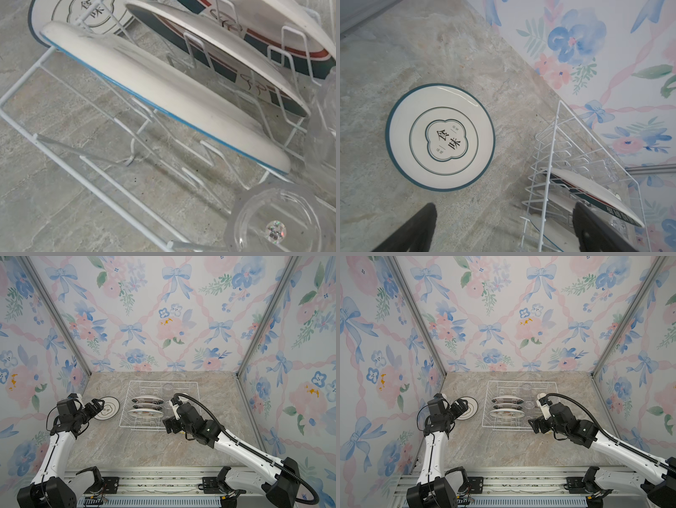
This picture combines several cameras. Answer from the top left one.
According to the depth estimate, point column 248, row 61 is 21.0cm from the camera.
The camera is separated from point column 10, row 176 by 44.1cm.
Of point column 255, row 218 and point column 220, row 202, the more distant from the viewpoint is point column 220, row 202.
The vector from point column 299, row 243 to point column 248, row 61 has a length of 11.4cm.
